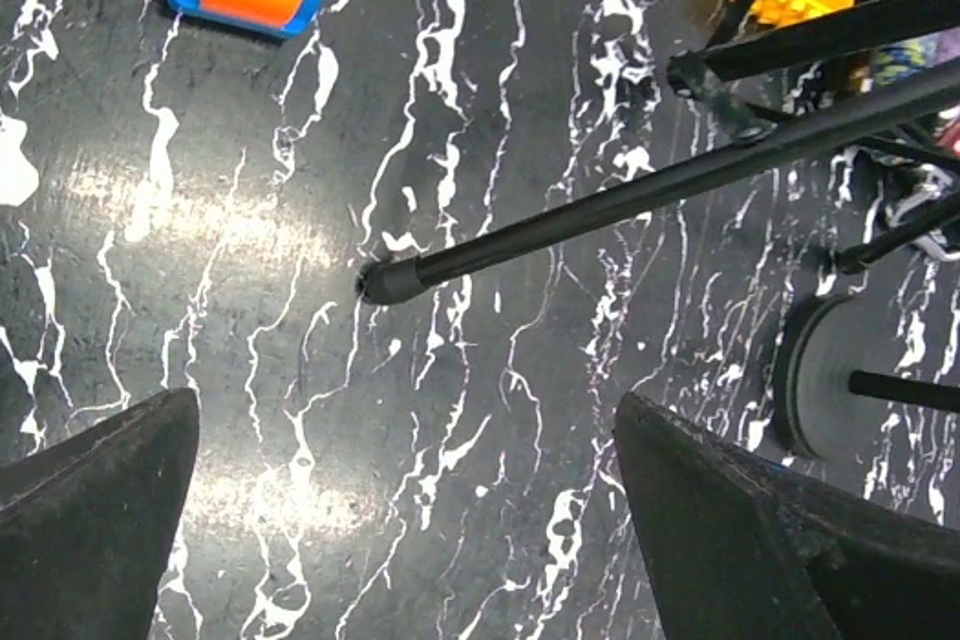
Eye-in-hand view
Is the pole at (949, 83) neither right of the centre nor in the exact middle of the photo?

No.

Which side of the photo is the pole at (949, 83) not on, right or left?

Left.

